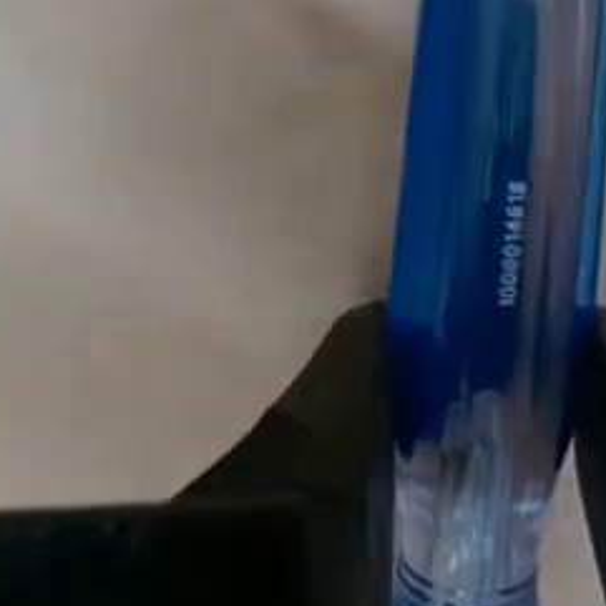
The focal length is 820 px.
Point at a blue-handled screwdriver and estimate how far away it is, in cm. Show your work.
Position in the image: (494, 232)
Edge pixels: (390, 279), (596, 297)
Size in the image = sqrt((596 - 390)^2 + (297 - 279)^2) = 207 px
Physical size: about 2.3 cm
Distance = focal length * physical size / size in the image = 820 * 2.3 / 207 = 9.1 cm
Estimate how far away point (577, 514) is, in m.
0.12
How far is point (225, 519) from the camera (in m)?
0.04
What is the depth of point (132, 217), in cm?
10.9
